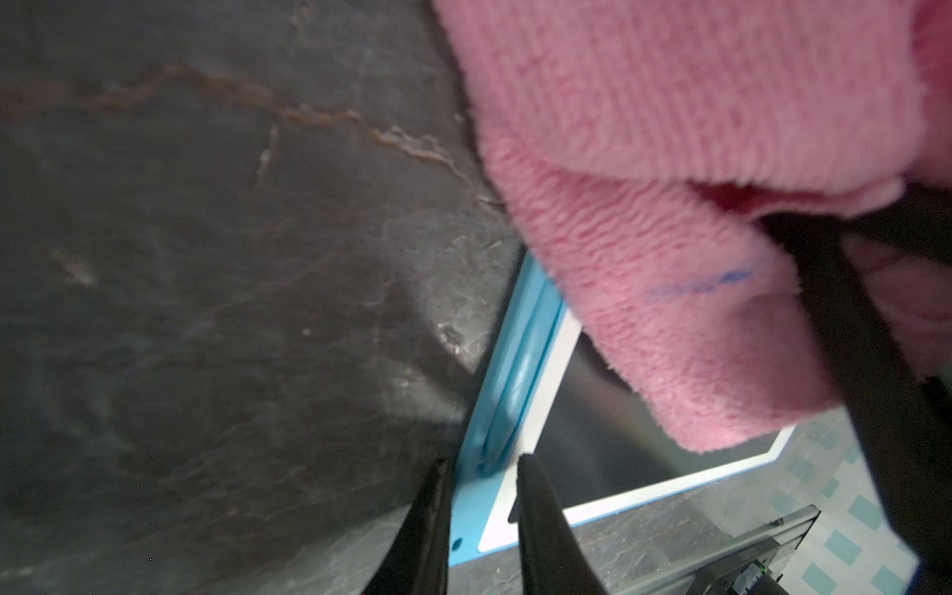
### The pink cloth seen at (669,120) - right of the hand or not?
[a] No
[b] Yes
[b] Yes

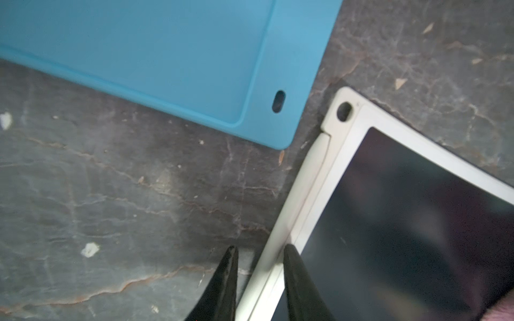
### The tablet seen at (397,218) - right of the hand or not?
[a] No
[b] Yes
[b] Yes

